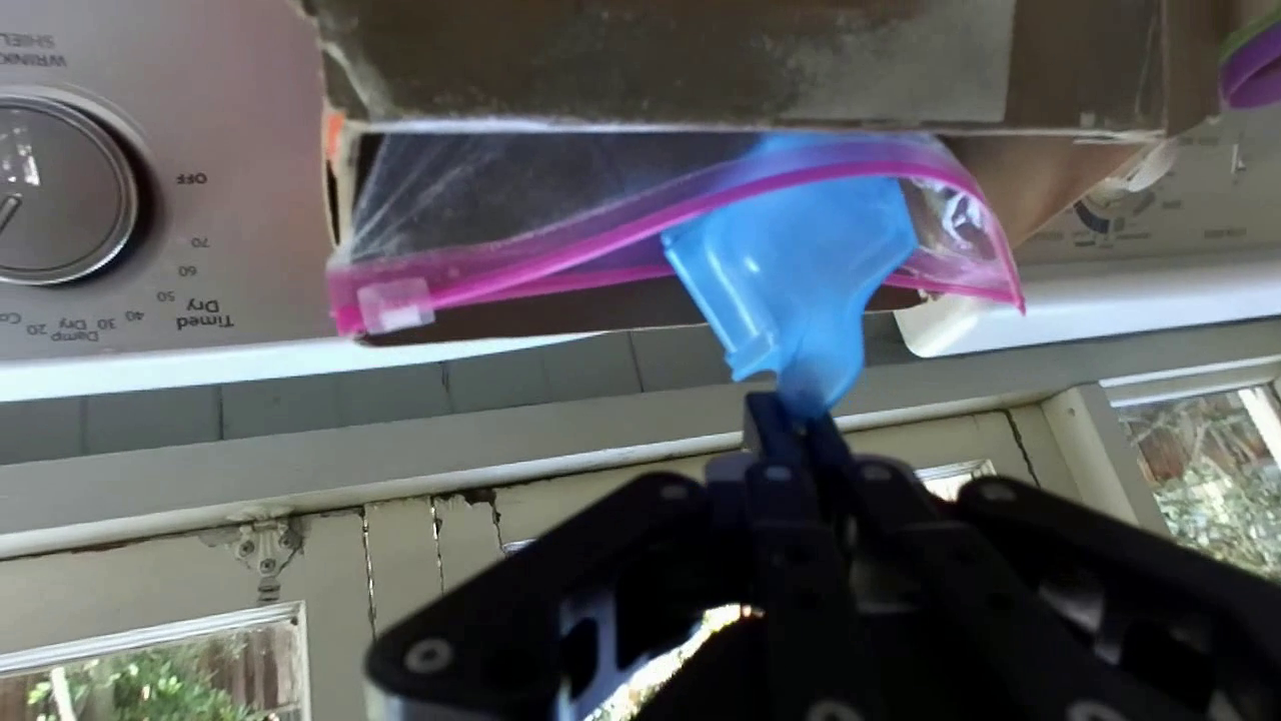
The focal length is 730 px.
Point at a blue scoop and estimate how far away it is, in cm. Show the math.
Location: (785, 258)
Edges: (772, 192), (848, 390)
Size in the image = sqrt((848 - 772)^2 + (390 - 192)^2) = 212 px
Physical size ≈ 4.5 cm
Depth = focal length * physical size / size in the image = 730 * 4.5 / 212 = 15.5 cm
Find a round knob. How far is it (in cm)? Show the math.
Location: (68, 183)
Edges: (69, 107), (69, 279)
Size in the image = 279 - 107 = 172 px
Physical size ≈ 6.2 cm
Depth = focal length * physical size / size in the image = 730 * 6.2 / 172 = 26.3 cm
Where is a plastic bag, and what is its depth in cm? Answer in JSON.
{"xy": [500, 216], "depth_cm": 16.8}
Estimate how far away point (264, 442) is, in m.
0.50
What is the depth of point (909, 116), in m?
0.18
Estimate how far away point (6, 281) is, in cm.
28.2
